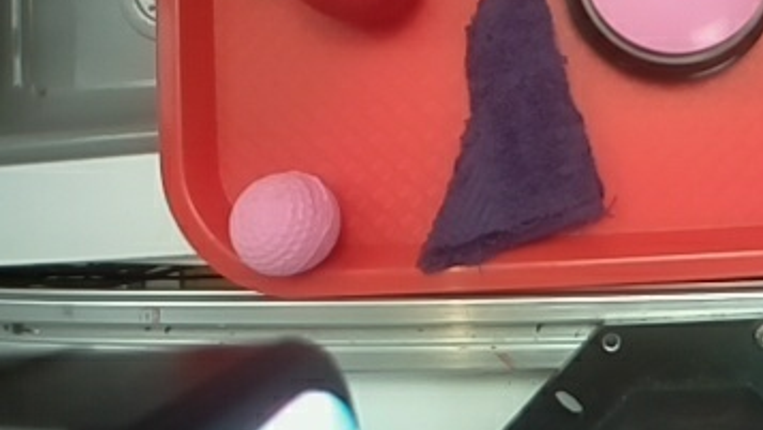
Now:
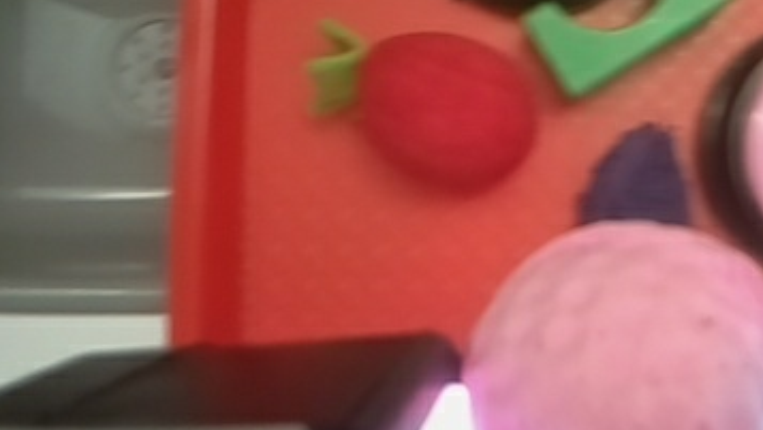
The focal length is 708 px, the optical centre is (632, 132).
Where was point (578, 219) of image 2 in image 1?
[465, 45]
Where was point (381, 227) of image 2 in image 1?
[317, 68]
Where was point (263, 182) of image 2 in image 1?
[228, 40]
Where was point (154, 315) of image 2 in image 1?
[158, 152]
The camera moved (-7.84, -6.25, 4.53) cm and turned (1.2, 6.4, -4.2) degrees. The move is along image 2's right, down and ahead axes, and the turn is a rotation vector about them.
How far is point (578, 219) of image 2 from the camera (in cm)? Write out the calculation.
Match in image 1: (465, 45)
Lens distortion: small
Without the rotation = (465, 45) rotated by (-1.2, -6.4, 4.2) degrees = (386, 42)
Parallax in x = 386 - 578 = -192 px
Pixels from centre = 386 - 632 = -246 px
Depth = (focal length * move right - pixels from centre * move ahead) / parallax = (708 * (-7.84) - (-246) * 4.53) / (-192) = (-5550.72 - (-1114.38)) / (-192) = -4436.34 / (-192) = 23.1 cm
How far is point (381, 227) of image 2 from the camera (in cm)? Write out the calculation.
Match in image 1: (317, 68)
Lens distortion: small
Without the rotation = (317, 68) rotated by (-1.2, -6.4, 4.2) degrees = (223, 52)
Parallax in y = 52 - 227 = -175 px
Pixels from centre = 52 - 132 = -80 px
Depth = (focal length * move down - pixels from centre * move ahead) / parallax = (708 * (-6.25) - (-80) * 4.53) / (-175) = (-4425 - (-362.4)) / (-175) = -4062.6 / (-175) = 23.2 cm
